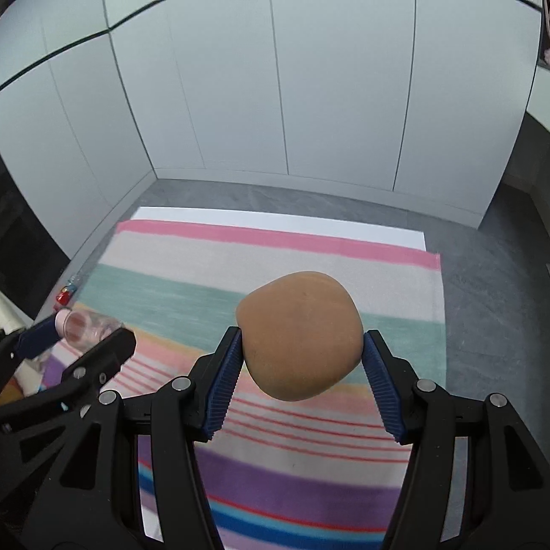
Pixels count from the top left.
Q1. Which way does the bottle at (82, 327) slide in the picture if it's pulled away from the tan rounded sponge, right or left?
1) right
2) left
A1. 2

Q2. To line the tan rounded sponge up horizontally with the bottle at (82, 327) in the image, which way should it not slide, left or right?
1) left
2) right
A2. 2

